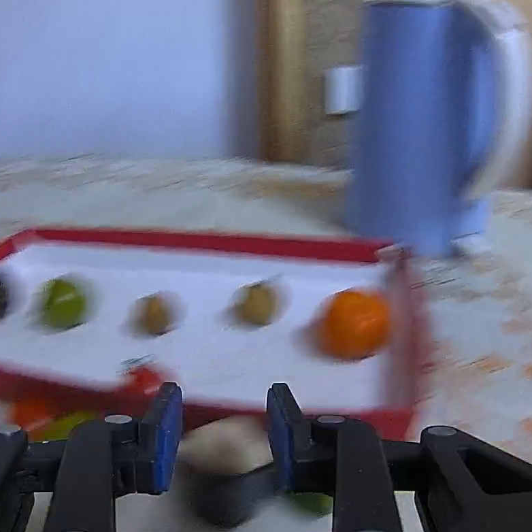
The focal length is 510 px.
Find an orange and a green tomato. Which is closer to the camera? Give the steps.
Orange: pixel (352, 328), depth: about 28.4 cm
Green tomato: pixel (61, 297), depth: about 32.5 cm
Compare the depths: 28.4 < 32.5
Answer: orange
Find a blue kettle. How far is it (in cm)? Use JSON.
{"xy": [439, 128], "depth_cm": 39.4}
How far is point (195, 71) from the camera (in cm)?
103.1
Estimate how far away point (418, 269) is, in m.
0.411
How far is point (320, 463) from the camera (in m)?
0.092
